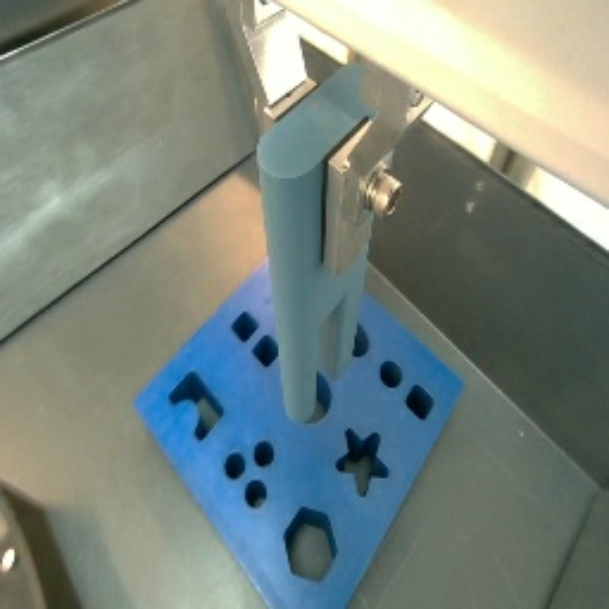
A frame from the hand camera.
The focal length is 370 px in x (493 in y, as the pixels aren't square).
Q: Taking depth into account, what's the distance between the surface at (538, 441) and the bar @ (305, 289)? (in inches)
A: 14.4in.
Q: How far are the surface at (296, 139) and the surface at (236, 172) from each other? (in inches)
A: 18.7in.
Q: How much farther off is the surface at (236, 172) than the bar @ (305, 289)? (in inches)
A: 16.7in.
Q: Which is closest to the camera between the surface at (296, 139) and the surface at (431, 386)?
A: The surface at (296, 139).
